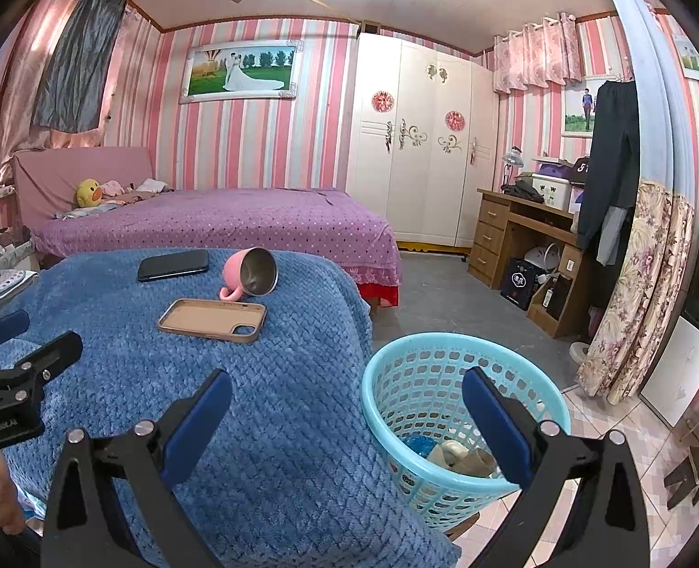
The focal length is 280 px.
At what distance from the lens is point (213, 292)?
0.427 meters

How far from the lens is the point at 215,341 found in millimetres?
314

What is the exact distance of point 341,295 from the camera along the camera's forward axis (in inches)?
19.79

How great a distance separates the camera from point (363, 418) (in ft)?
0.782

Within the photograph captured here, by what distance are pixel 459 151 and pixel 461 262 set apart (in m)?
1.116

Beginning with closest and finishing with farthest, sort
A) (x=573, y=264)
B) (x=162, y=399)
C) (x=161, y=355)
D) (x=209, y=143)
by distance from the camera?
(x=162, y=399) < (x=161, y=355) < (x=573, y=264) < (x=209, y=143)

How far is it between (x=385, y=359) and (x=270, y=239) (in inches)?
35.42

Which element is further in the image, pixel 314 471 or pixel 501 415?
pixel 314 471

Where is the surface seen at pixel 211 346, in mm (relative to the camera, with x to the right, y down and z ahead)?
(-167, 75, 306)

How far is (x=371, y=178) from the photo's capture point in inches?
94.97

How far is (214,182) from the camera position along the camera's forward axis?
270.7cm

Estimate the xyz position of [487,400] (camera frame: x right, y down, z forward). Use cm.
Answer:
(4.9, 4.1, 8.5)

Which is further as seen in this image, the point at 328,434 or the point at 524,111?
the point at 524,111

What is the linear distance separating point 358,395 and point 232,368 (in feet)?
0.440

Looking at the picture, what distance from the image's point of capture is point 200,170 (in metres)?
2.616

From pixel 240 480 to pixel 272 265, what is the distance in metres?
0.344

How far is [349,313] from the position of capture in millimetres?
467

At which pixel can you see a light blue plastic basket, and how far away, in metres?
(418,366), 0.377 metres
